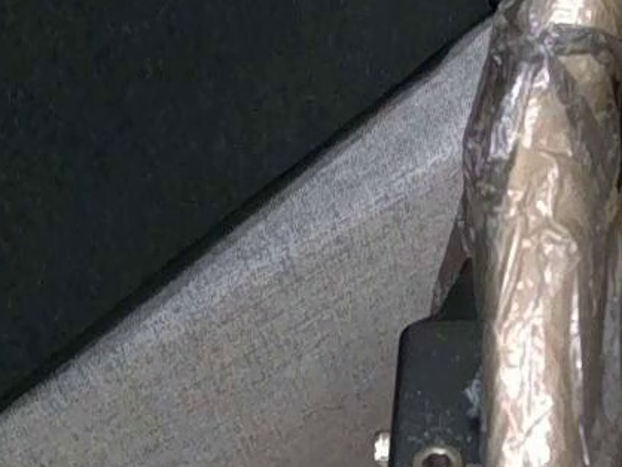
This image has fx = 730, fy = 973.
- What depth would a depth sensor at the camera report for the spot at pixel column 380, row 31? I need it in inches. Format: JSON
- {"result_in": 13}
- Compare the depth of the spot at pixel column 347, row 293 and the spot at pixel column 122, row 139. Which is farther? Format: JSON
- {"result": "spot at pixel column 347, row 293"}
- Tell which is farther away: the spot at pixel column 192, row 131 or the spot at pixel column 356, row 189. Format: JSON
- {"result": "spot at pixel column 356, row 189"}
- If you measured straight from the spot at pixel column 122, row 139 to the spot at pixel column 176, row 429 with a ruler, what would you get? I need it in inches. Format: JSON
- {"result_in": 5}
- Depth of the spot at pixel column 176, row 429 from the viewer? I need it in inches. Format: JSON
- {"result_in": 14}
